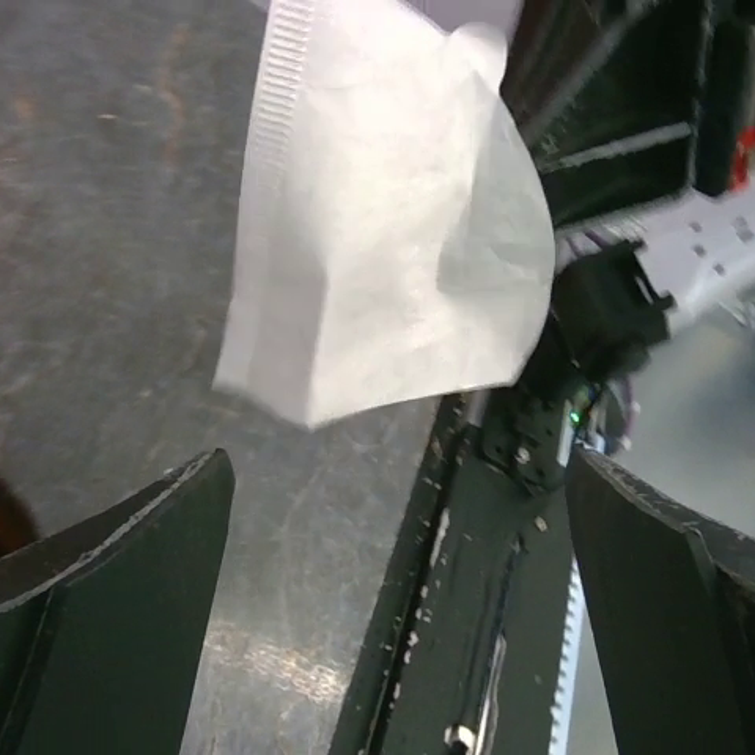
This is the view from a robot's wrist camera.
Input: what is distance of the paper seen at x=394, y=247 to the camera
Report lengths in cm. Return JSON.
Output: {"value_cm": 17.6}
